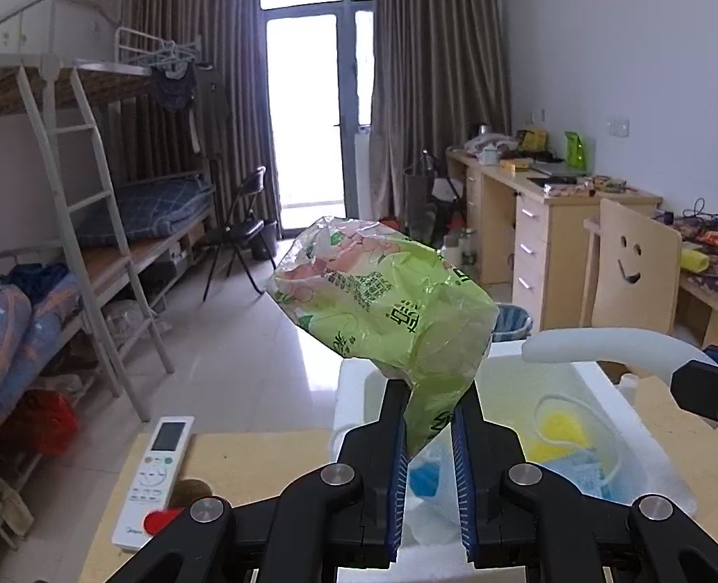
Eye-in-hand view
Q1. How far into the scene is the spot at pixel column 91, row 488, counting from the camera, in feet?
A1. roughly 4.0 feet

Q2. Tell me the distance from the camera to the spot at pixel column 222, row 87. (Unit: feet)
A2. roughly 10.1 feet

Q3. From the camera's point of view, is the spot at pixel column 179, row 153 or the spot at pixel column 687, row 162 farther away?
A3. the spot at pixel column 179, row 153

